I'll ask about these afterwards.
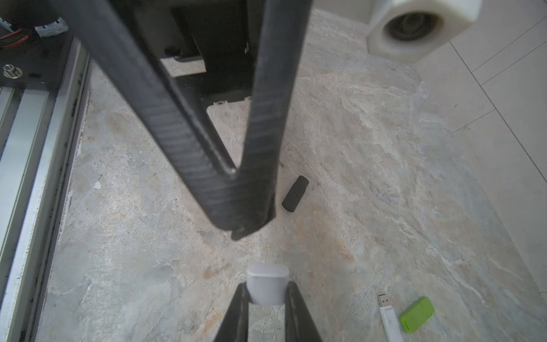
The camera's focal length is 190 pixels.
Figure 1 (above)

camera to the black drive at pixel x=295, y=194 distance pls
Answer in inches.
Approximately 10.5 inches.

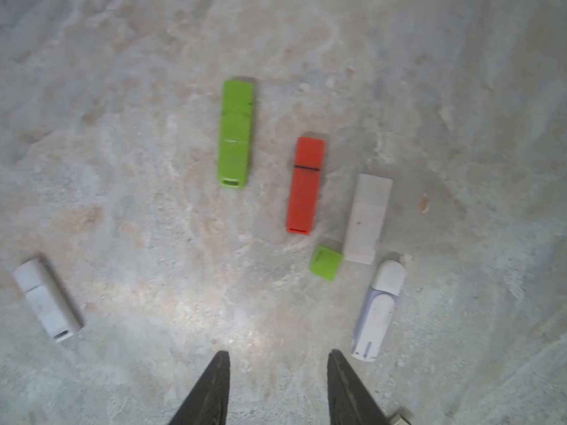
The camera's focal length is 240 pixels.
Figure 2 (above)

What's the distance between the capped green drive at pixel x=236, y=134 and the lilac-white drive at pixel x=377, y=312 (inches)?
5.5 inches or so.

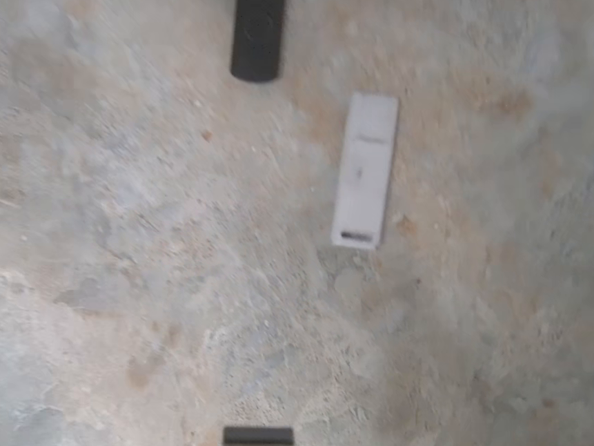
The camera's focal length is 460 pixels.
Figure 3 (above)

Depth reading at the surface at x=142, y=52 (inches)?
7.5 inches.

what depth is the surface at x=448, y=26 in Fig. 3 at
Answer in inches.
The depth is 8.1 inches.

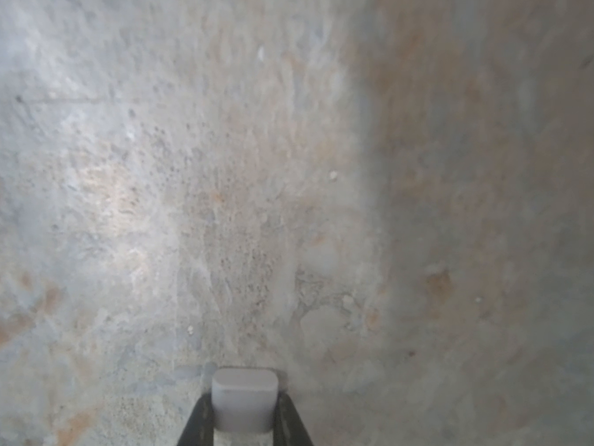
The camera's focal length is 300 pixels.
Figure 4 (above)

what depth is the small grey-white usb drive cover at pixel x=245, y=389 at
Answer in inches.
Close to 3.3 inches.

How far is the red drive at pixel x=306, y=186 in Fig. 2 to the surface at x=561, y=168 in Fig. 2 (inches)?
~6.5 inches

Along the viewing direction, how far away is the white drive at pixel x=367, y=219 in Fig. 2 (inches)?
It's about 6.0 inches away.

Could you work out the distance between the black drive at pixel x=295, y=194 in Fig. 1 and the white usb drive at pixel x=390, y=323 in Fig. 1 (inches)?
Straight line: 7.5 inches.

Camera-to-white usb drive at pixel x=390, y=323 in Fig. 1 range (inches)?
Depth: 9.4 inches.

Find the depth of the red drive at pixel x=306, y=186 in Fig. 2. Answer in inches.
Estimated at 6.0 inches.

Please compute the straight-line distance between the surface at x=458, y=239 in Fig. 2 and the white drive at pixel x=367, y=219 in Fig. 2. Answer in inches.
Somewhere around 2.6 inches.

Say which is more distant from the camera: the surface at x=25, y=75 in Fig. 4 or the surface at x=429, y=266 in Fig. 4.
That would be the surface at x=429, y=266 in Fig. 4.

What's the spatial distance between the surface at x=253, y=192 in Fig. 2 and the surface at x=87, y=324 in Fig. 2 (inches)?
About 6.1 inches apart.

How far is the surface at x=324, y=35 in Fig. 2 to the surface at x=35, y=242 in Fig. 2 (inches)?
My estimate is 9.2 inches.

